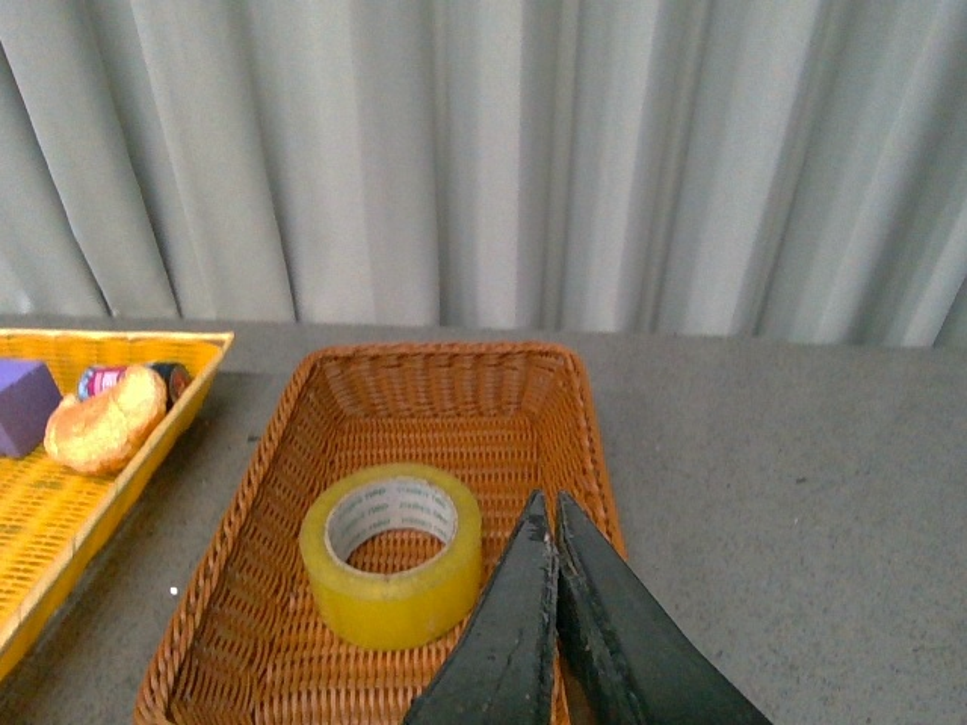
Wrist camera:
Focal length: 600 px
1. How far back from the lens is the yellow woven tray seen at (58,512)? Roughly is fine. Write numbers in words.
forty-five centimetres
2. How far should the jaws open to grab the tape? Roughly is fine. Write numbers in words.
ten centimetres
